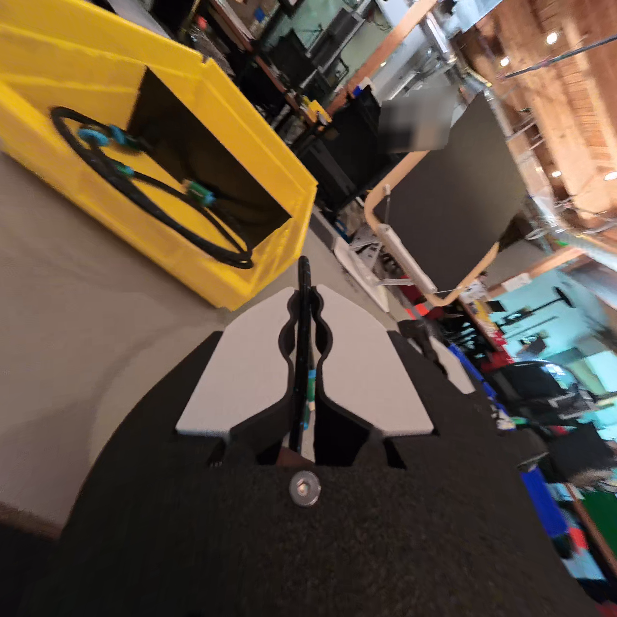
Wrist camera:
> How far from the camera would you say the spot at (447, 13) is, in feet? Digits only.
12.3
> quick q: the spot at (369, 63) farther from cam than the spot at (109, 398)? Yes or no?
yes
> What distance is the spot at (585, 62) from the camera at, in feet? Digits only.
9.3
> Along the viewing direction, how far away is the spot at (404, 431), in feet? Digits only.
0.2
